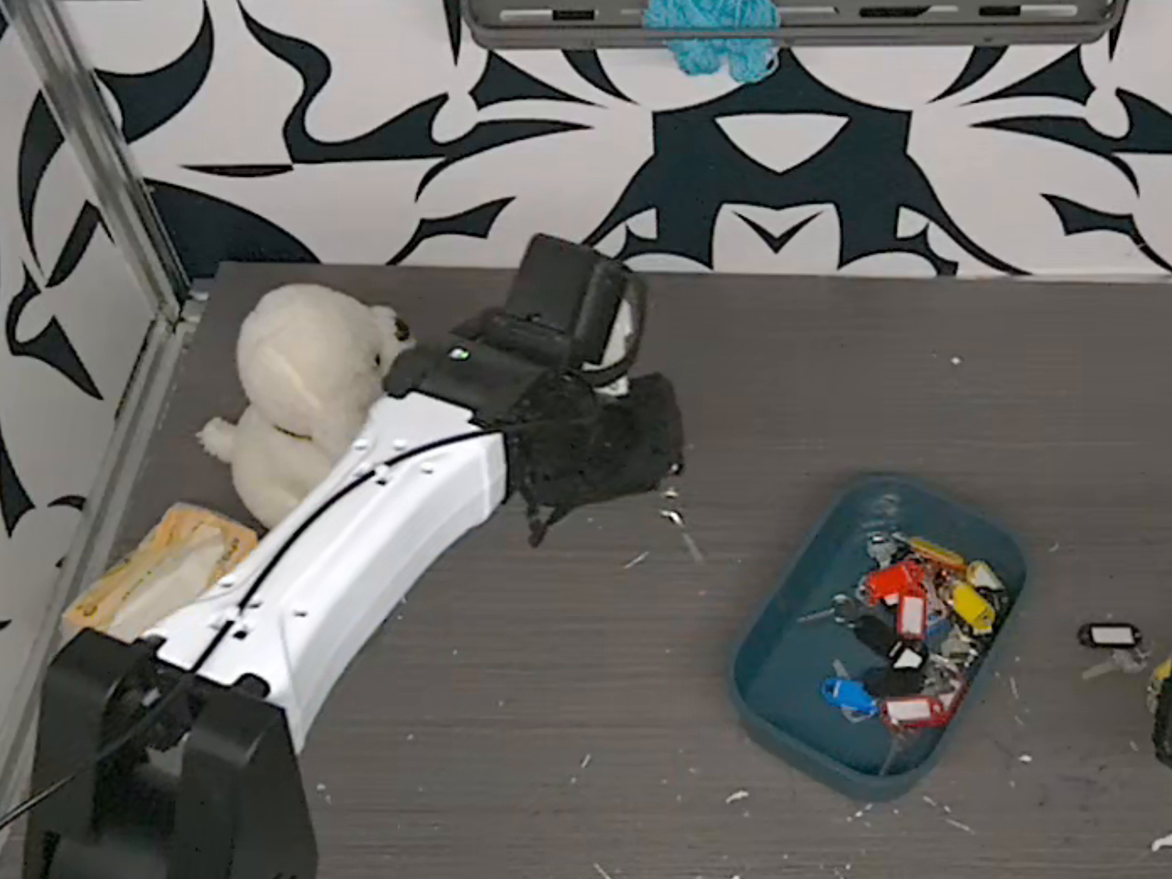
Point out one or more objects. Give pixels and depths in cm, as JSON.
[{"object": "black tag key", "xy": [1122, 645], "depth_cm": 98.5}, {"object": "teal scrunchie", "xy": [712, 22], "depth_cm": 92.3}]
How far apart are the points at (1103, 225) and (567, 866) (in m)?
0.76
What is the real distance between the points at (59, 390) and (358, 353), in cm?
35.9
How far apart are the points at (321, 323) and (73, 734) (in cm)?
48.7
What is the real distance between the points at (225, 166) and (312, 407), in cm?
34.2
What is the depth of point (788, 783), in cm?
91.8
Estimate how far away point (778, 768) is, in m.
0.92
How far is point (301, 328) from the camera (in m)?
0.91
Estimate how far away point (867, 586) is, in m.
1.01
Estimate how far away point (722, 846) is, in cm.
89.2
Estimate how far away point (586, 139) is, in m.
1.14
